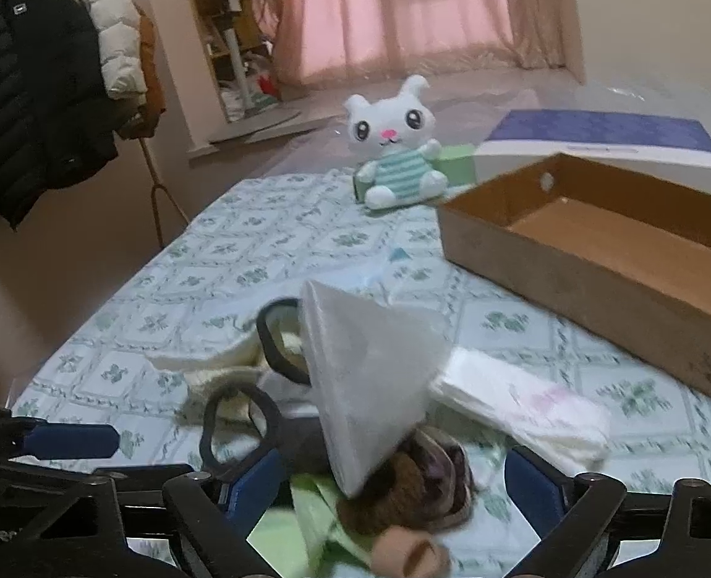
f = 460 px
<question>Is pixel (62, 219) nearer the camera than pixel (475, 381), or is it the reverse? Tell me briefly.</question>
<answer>Looks like pixel (475, 381).</answer>
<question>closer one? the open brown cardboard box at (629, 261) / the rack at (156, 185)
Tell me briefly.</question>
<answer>The open brown cardboard box, it seems.</answer>
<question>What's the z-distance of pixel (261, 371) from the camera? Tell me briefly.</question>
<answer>Looks like 29 centimeters.</answer>
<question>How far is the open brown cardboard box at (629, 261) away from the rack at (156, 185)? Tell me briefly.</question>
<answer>roughly 164 centimeters</answer>
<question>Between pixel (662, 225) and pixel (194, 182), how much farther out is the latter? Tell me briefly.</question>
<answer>Pixel (194, 182) is 137 centimeters farther back.</answer>
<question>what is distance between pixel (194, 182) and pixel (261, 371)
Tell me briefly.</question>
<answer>171 centimeters</answer>
